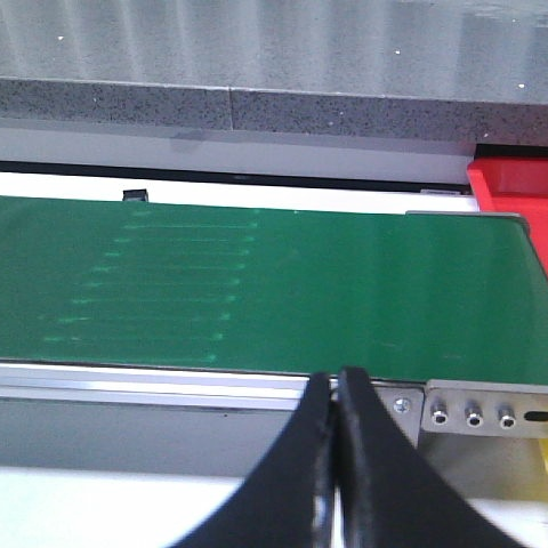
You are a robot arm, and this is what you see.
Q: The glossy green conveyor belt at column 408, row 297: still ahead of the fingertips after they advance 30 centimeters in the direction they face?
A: No
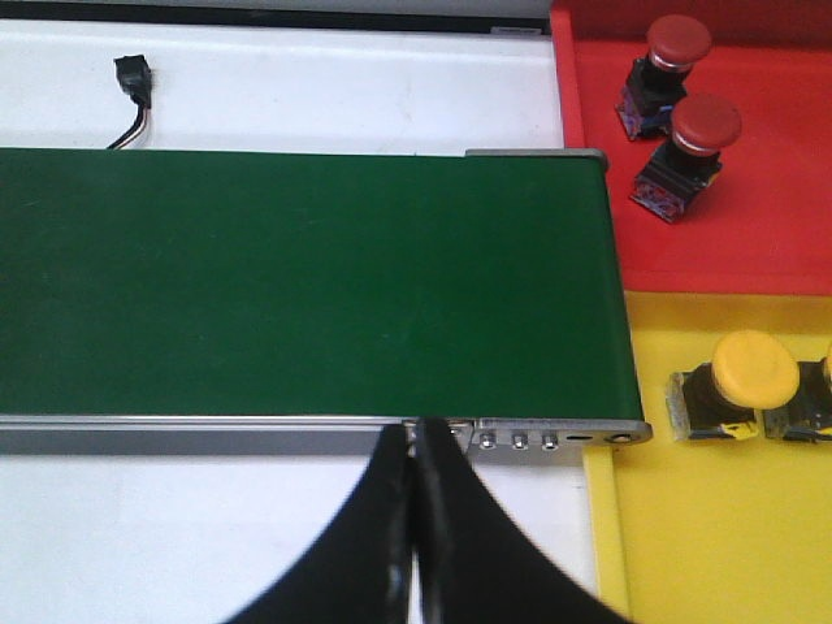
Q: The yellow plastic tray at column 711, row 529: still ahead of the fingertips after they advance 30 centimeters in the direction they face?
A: No
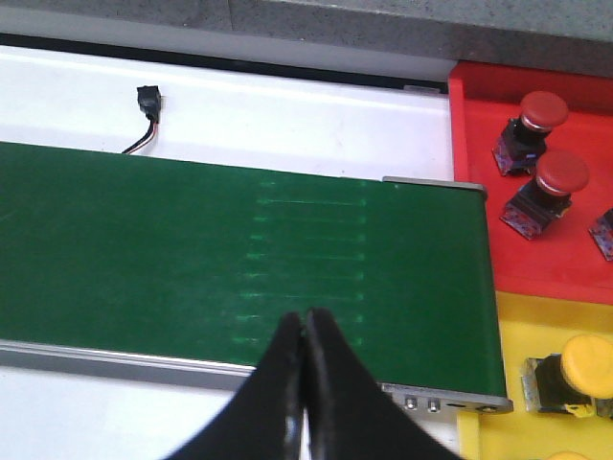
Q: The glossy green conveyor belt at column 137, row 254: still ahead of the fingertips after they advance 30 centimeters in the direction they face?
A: No
